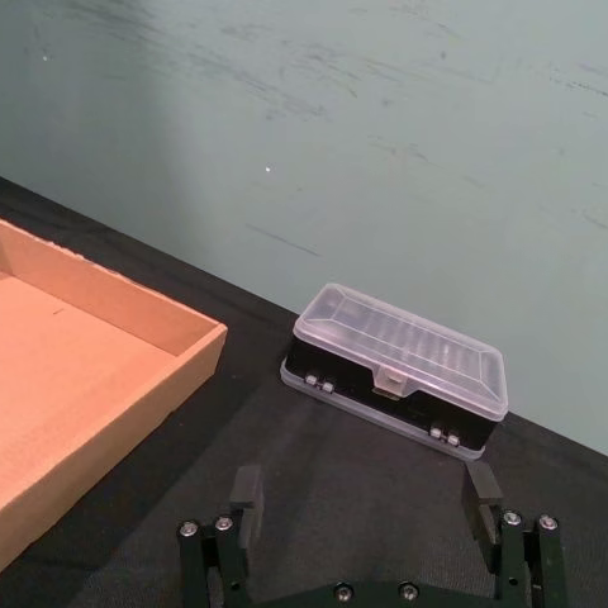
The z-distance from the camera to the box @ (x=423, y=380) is 32.7 cm.
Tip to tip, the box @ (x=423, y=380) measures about 14.9 cm.
